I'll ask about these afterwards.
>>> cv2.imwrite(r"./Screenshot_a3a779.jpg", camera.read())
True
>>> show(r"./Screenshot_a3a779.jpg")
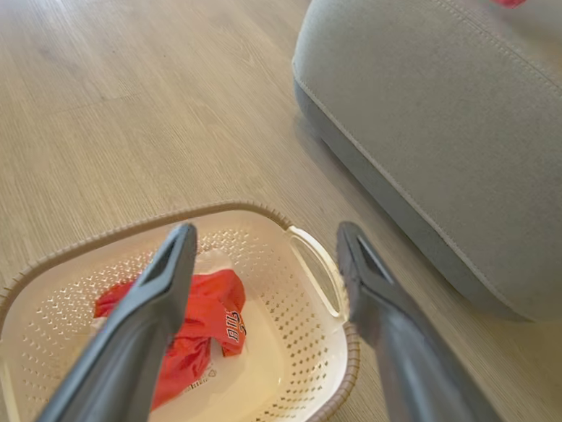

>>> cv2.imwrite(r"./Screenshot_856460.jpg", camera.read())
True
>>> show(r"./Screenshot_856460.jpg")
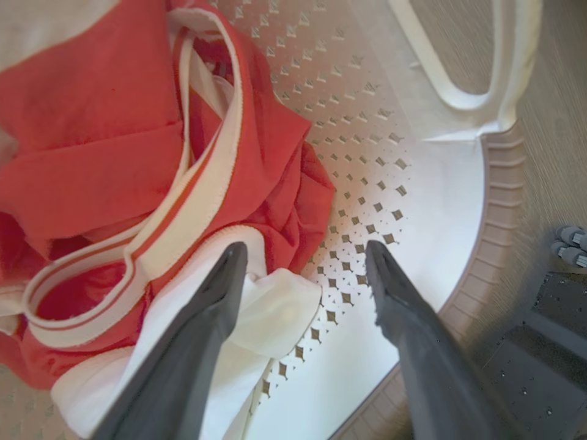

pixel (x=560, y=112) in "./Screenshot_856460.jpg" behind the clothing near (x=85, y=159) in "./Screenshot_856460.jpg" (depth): 21.1 cm
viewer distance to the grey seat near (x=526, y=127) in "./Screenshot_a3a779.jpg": 37.7 cm
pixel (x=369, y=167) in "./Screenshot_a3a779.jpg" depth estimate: 56.9 cm
